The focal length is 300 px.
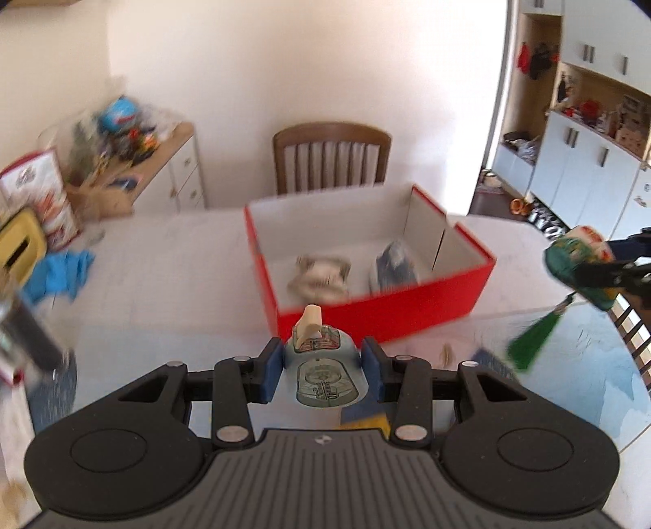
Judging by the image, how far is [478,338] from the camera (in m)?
0.380

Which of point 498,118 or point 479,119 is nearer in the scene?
point 479,119

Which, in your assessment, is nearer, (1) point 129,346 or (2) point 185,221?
(1) point 129,346

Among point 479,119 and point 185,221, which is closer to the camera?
point 185,221

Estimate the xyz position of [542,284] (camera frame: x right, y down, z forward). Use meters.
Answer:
(0.419, 0.027, 0.466)

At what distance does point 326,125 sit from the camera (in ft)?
3.461

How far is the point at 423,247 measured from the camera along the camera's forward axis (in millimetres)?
494

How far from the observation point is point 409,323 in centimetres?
35.8

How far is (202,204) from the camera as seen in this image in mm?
1222

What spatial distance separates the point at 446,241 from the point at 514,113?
303.8 cm

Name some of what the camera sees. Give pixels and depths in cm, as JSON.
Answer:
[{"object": "open red box", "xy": [407, 314], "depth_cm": 33.7}, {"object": "sachet", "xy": [578, 264], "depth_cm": 16.6}, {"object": "pale blue correction tape dispenser", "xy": [323, 376], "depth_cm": 12.4}]

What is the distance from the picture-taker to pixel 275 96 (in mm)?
1016

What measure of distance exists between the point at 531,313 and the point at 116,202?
882 millimetres

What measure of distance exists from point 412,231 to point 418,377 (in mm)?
458

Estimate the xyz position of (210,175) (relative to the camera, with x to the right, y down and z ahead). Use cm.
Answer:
(-47.5, -40.8, 120.1)

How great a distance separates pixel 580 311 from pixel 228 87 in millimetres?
1270

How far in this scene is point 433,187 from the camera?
4.406 feet

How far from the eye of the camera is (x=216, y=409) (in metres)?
0.070
